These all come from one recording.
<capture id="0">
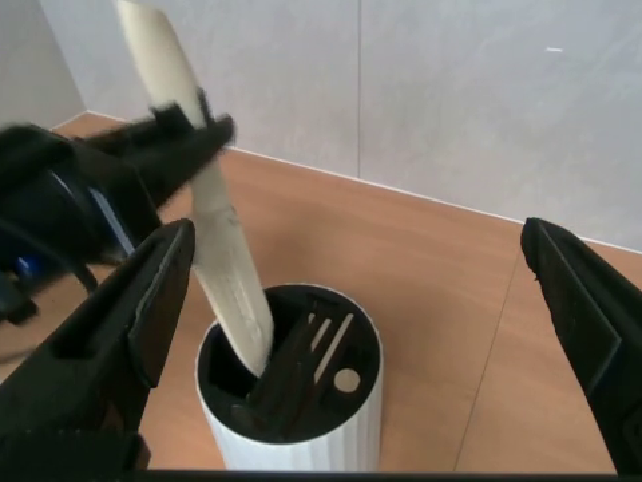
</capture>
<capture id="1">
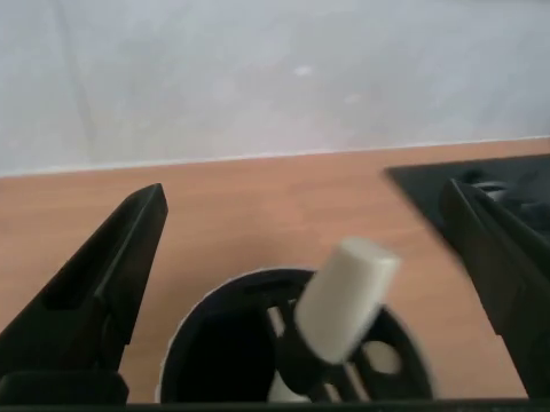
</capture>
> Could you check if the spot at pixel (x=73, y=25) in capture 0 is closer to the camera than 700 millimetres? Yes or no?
No.
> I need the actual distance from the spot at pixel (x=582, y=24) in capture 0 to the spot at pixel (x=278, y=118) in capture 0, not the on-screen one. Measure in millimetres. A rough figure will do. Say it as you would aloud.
Five hundred twenty-eight millimetres.
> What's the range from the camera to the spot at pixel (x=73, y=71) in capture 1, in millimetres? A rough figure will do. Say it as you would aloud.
Five hundred sixty-eight millimetres.
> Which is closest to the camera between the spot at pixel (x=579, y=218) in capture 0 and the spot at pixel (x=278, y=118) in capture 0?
The spot at pixel (x=579, y=218) in capture 0.
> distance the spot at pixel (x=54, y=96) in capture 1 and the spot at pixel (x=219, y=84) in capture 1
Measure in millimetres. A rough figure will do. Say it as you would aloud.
Two hundred sixty-two millimetres.
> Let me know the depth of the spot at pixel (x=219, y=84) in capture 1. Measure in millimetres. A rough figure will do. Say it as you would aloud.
Six hundred forty-six millimetres.
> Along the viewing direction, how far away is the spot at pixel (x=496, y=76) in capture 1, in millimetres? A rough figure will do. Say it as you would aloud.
Seven hundred eighty-seven millimetres.
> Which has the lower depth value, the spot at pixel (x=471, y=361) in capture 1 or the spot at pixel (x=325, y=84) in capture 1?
The spot at pixel (x=471, y=361) in capture 1.
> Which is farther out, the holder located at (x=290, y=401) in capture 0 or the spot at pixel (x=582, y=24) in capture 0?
The spot at pixel (x=582, y=24) in capture 0.
